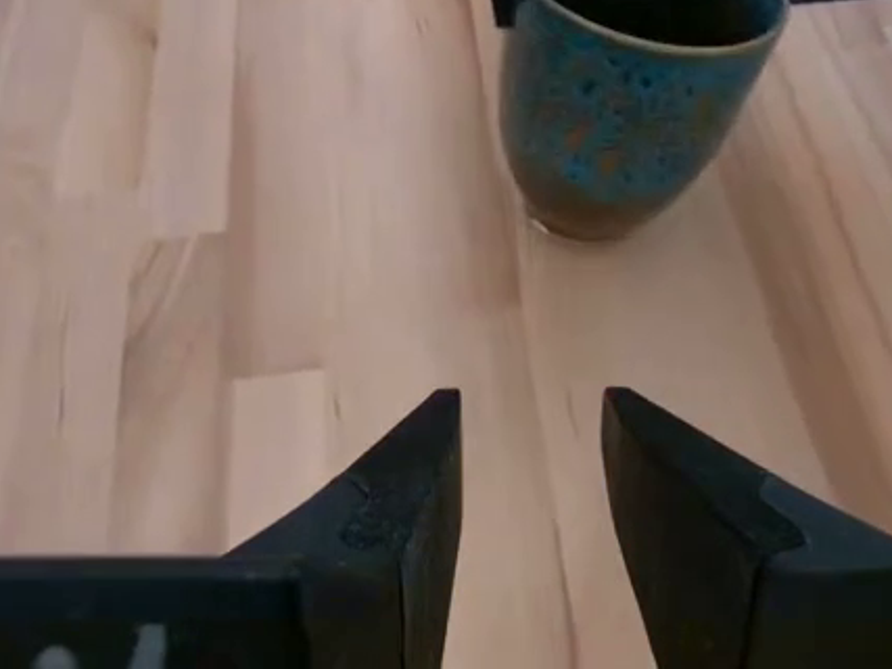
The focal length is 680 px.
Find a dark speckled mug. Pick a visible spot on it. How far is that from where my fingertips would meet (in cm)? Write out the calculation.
Where the fingertips would meet: pixel (541, 413), depth ~ 10.9 cm
Dark speckled mug: pixel (650, 19), depth ~ 28.1 cm
Ahead = object depth - fingertip depth = 28.1 - 10.9 = 17.2 cm
Right of the fingertips ~ 6.2 cm
Down from the fingertips ~ -13.4 cm
Straight-line distance = sqrt(ahead**2 + right**2 + down**2) = sqrt(17.2**2 + 6.2**2 + (-13.4)**2) = 22.7 cm
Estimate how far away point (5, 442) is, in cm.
29.1
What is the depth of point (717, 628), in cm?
6.8
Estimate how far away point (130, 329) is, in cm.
31.4
